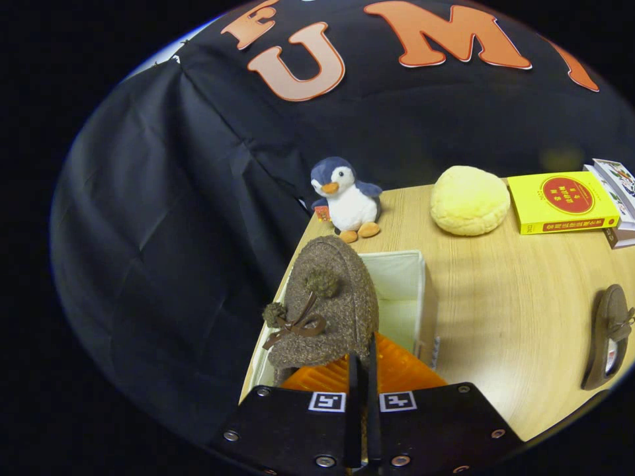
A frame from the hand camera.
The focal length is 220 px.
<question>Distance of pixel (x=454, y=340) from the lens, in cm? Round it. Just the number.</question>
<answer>26</answer>
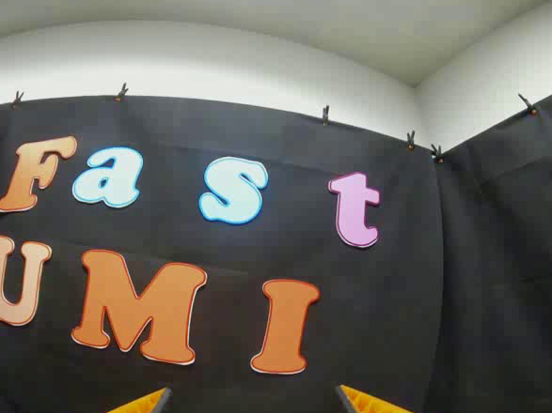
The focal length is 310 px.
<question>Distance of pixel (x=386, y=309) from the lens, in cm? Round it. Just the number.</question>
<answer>84</answer>
